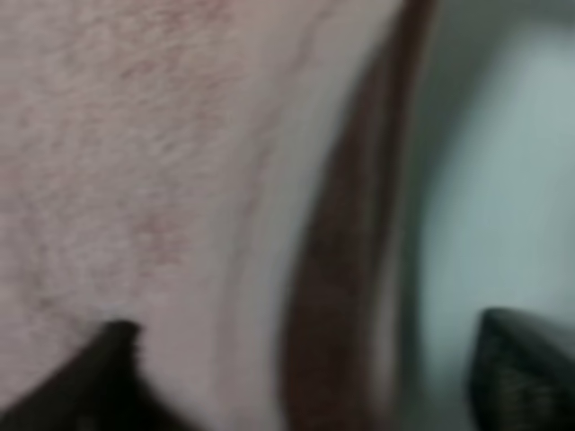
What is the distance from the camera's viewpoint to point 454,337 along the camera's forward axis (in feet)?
0.377

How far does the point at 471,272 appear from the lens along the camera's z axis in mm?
111

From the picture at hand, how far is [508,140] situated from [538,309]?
3.5 centimetres

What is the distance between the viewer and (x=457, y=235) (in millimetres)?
110

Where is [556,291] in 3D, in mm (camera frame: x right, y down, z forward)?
(54, 15, 111)

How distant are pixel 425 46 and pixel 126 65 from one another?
2.21 inches

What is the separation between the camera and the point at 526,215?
0.108 meters

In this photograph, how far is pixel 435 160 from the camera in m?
0.106

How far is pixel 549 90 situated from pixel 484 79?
1.2 cm

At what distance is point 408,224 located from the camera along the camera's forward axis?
10.9 cm

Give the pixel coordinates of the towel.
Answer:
[287, 225]

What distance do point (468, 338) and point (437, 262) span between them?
18 mm

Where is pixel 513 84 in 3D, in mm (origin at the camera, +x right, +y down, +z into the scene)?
(42, -24, 103)

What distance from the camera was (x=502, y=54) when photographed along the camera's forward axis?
102mm

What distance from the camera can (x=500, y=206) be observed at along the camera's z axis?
10.8 centimetres
